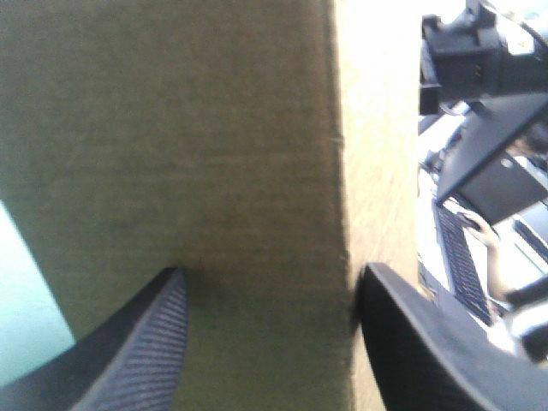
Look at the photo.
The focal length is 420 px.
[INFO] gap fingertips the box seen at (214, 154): 5 centimetres.
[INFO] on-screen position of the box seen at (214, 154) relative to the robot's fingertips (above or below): Above.
